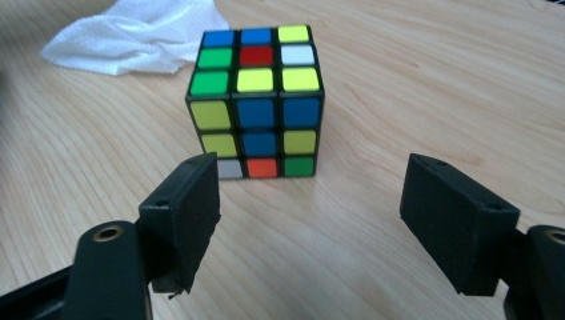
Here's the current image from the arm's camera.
> To bring the cube near (256,95) to the white tissue, is the motion to the right or to the left in the image?
A: left
B: right
A
> Relative to where the cube near (256,95) is, is the white tissue closer to the lens or farther from it?
A: closer
B: farther
B
> In image coordinates, must the white tissue move up or down to reach the cube near (256,95)?
A: up
B: down
B
> Is the width of the cube near (256,95) over 3 cm?
A: No
B: Yes
B
